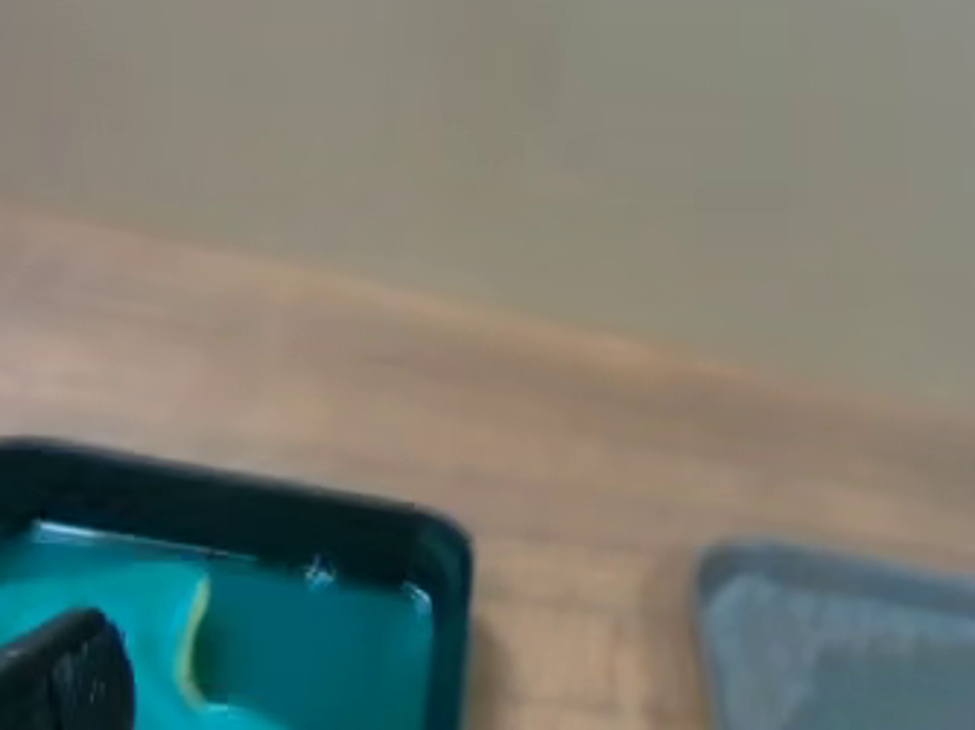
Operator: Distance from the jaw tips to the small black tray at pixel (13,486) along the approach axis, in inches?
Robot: 8 inches
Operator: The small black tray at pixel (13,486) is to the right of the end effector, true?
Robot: no
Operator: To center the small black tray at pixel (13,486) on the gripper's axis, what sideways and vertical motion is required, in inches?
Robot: left 8 inches and down 5 inches
